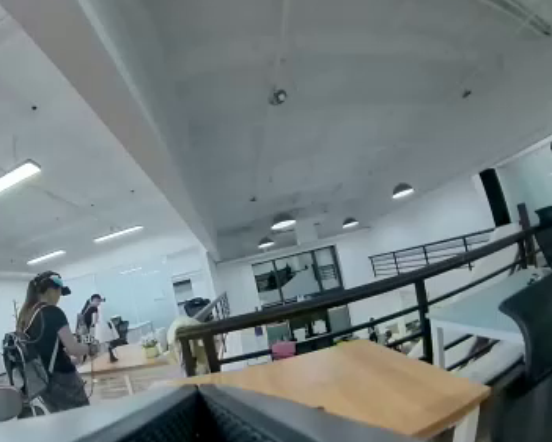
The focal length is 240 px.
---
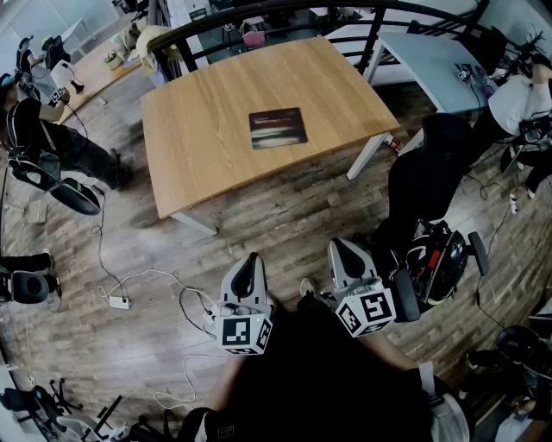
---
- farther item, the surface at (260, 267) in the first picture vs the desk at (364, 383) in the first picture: surface at (260, 267) in the first picture
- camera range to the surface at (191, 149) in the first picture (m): 3.7
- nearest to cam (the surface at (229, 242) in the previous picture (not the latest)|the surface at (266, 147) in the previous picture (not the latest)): surface at (266, 147) in the previous picture (not the latest)
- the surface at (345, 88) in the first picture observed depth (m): 3.5
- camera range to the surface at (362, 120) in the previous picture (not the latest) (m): 4.4
